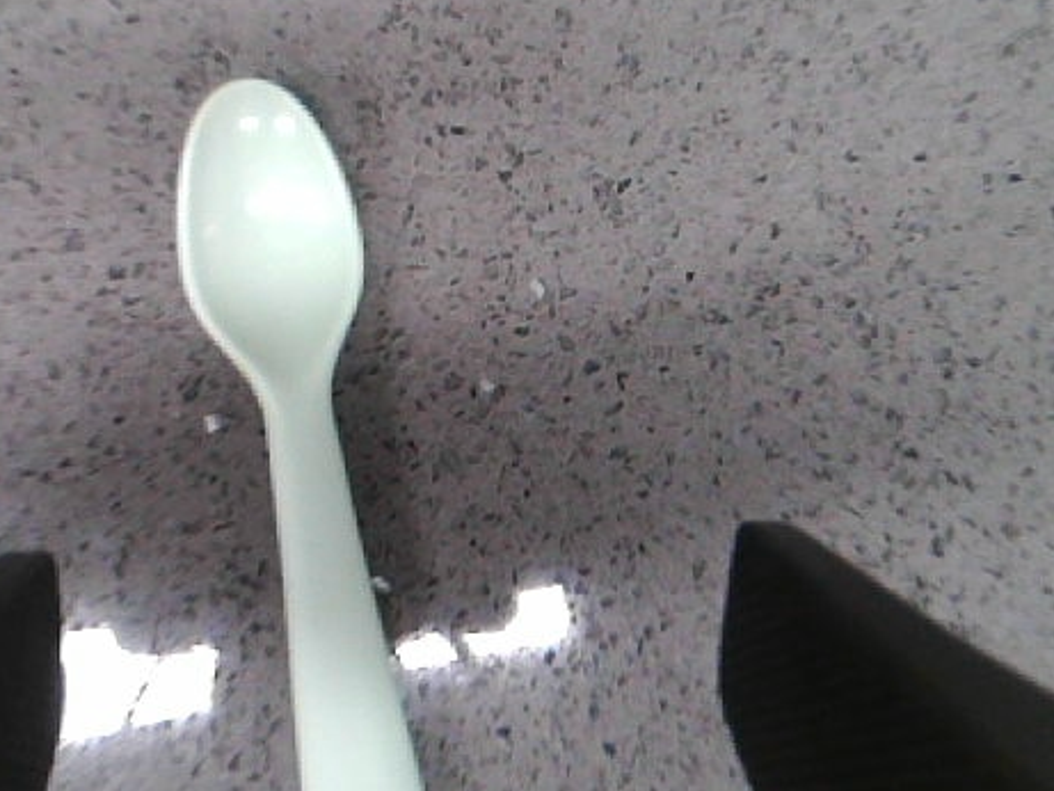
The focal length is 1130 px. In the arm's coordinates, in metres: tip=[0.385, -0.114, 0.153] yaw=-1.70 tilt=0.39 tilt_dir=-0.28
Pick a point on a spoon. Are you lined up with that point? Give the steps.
Spoon: at (268, 243)
Going straight down, the gripper lands at: (353, 500)
Gap right in the image ≈ -0.016 m
Gap up in the image ≈ 0.045 m
Image right, in the arm's axes = (cos(yaw), sin(yaw)) = (cos(-1.70), sin(-1.70)) = (-0.129, -0.992)
Image up, in the arm's axes = (-sin(yaw), cos(yaw)) = (0.992, -0.129)
Move = gap right × image right + gap up × image up = -0.016 × (-0.129, -0.992) + 0.045 × (0.992, -0.129) = (0.047, 0.010) m
Target = tip + move = (0.385, -0.114) + (0.047, 0.010) = (0.432, -0.104) m
Length of the move = √(0.047² + 0.010²) = 0.048 m
Lined up (within 0.02 m)? 0.048 ≥ 0.02, so no
